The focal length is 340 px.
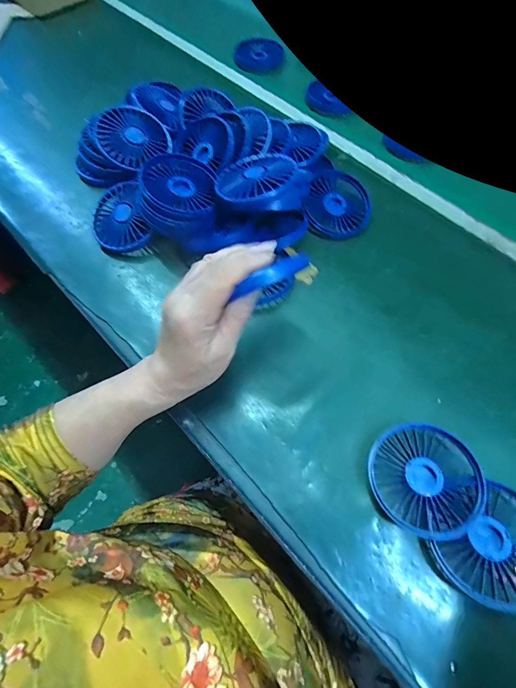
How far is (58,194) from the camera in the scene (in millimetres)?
439

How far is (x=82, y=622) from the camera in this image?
0.168 metres

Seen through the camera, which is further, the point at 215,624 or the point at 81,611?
the point at 215,624

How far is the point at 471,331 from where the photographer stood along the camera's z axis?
36.0 cm

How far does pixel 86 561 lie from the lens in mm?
216

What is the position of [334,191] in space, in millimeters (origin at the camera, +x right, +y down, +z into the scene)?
(96, -191, 426)

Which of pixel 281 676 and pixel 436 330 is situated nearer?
pixel 281 676

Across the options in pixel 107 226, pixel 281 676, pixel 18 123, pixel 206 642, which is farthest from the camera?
pixel 18 123

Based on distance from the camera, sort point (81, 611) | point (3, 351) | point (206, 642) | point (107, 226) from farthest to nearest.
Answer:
point (3, 351) > point (107, 226) > point (206, 642) > point (81, 611)

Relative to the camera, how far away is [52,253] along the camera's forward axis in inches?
16.07

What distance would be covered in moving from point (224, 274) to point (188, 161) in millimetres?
221

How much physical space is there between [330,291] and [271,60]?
19.60 inches

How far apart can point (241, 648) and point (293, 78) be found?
766 millimetres

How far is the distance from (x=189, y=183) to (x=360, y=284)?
224 mm

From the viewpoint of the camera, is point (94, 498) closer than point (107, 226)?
No

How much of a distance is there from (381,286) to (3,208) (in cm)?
48.0

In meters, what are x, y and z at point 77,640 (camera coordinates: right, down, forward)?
(-0.087, 0.142, 0.163)

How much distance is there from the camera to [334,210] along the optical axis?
1.382 feet

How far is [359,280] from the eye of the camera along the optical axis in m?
0.392

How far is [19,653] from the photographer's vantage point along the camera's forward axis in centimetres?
14.5

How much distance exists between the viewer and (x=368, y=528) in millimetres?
282

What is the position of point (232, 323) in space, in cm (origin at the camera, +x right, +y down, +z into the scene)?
(-1.9, -1.5, 25.4)

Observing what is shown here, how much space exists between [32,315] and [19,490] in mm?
1035
